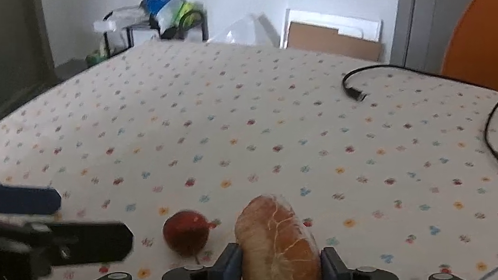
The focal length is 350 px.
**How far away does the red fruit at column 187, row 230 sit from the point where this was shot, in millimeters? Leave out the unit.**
185

